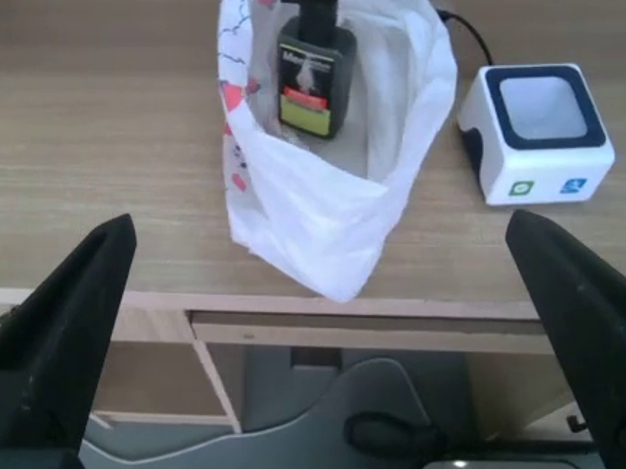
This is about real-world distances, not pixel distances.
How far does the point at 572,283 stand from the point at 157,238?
0.322 m

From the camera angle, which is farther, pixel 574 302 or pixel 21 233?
pixel 21 233

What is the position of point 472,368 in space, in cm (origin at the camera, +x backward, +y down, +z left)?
(-98.4, 26.9, -31.5)

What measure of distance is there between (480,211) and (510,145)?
58 millimetres

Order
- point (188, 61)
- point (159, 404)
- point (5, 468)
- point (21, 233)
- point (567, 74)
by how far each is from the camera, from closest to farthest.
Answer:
point (5, 468), point (21, 233), point (567, 74), point (188, 61), point (159, 404)

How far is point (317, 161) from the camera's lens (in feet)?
0.880

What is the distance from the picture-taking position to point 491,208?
1.356ft

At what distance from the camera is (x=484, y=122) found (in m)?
0.403

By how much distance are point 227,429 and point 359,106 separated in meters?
0.705

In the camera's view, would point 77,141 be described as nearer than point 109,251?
No

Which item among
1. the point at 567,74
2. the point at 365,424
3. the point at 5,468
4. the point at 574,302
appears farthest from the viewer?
the point at 365,424

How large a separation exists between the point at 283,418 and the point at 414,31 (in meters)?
0.750

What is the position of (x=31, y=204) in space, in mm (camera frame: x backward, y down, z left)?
(-387, -26, 238)

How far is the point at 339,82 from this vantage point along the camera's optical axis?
391 mm

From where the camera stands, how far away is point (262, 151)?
0.286 m

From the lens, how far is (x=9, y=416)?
2.65 inches

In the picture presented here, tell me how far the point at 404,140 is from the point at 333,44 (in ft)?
0.324

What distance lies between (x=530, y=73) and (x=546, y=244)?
1.149 feet

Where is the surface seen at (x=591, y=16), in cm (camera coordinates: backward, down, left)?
(-58.9, -25.0, -31.8)

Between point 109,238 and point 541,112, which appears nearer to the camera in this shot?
point 109,238

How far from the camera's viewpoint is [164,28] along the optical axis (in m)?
0.534

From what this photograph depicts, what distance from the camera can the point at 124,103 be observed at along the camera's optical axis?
0.461m

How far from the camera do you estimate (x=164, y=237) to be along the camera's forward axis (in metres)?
0.375
